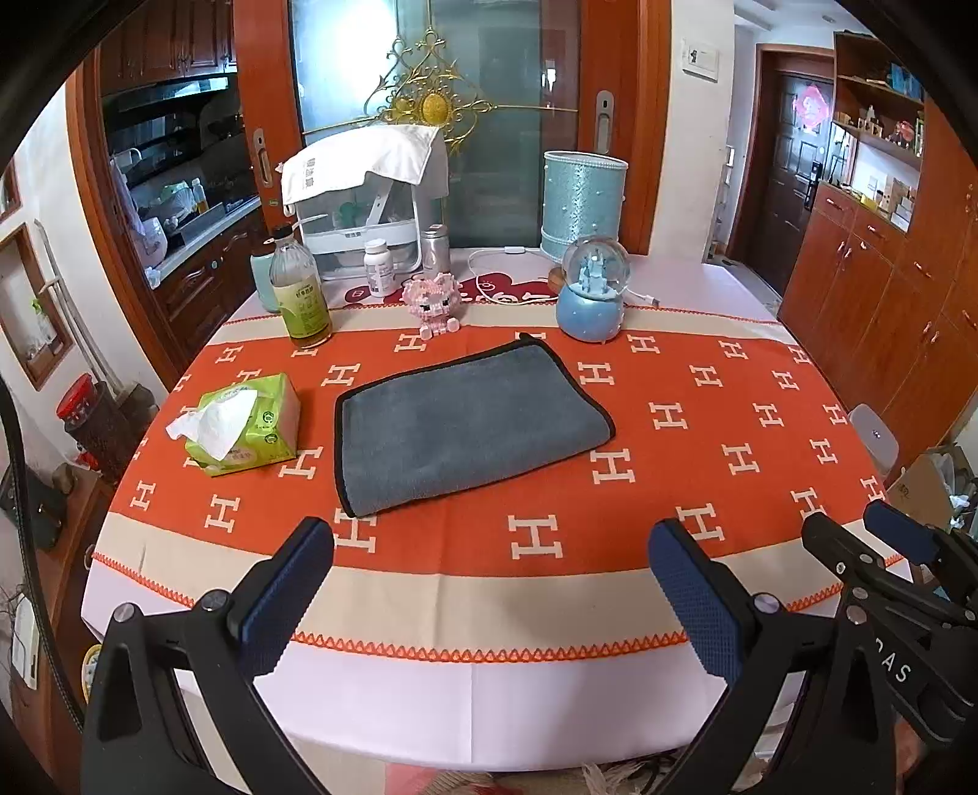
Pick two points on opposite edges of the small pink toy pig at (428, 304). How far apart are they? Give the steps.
True size ~ 7.9 cm
Opposite edges: (409, 311), (460, 295)
Size in the image = sqrt((460 - 409)**2 + (311 - 295)**2) = 53 px
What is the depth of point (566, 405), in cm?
42.1
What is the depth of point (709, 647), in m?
0.067
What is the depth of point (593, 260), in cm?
46.4
